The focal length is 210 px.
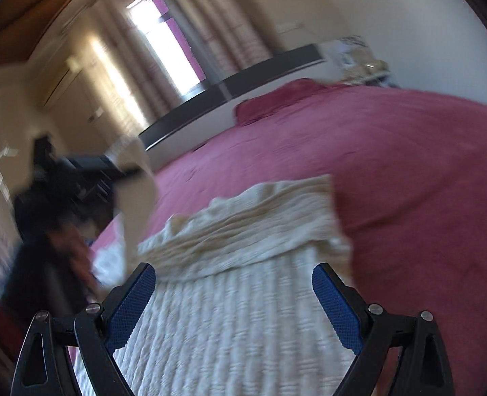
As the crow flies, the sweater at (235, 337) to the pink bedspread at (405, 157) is 34 cm.
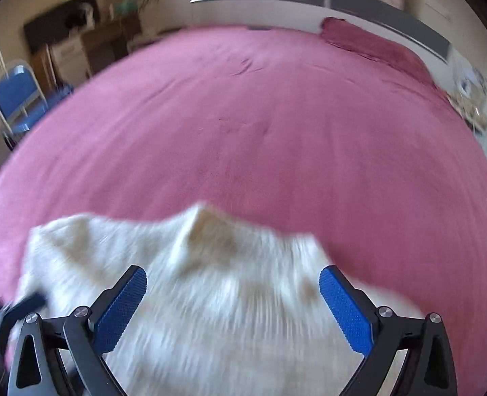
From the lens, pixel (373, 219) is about 21 cm away.
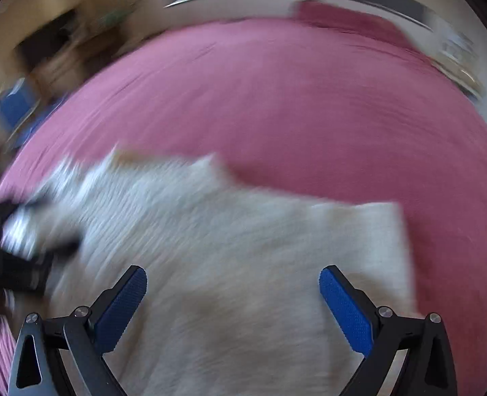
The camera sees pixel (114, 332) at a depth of 6 cm.
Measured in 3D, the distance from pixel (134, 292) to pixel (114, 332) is 3 cm.
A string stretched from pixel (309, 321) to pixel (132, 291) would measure 9 cm.
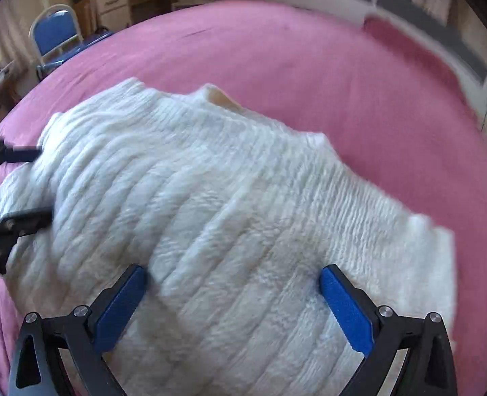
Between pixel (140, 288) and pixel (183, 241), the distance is 4 cm.
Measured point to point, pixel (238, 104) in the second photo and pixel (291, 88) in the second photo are 14 cm apart.
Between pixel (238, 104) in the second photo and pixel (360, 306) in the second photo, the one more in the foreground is pixel (360, 306) in the second photo.
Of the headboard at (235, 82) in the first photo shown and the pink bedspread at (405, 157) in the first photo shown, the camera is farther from the headboard.
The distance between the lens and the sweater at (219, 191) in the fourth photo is 13 cm.
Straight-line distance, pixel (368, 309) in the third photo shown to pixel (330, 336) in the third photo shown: 4 cm.
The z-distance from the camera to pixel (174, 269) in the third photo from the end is 17 cm.
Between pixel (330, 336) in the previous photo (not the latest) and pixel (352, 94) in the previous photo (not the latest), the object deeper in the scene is pixel (352, 94) in the previous photo (not the latest).
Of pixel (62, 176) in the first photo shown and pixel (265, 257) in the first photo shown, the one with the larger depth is pixel (265, 257) in the first photo shown.
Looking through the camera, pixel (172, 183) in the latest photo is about 12 cm away.
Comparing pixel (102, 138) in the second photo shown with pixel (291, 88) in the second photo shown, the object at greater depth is pixel (291, 88) in the second photo shown.
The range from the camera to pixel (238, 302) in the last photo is 10 cm.
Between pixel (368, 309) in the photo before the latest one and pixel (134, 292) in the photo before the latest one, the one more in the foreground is pixel (368, 309) in the photo before the latest one.
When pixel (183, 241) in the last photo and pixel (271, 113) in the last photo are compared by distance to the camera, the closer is pixel (183, 241) in the last photo.
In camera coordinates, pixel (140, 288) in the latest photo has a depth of 10 cm.
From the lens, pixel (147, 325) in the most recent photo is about 10 cm away.
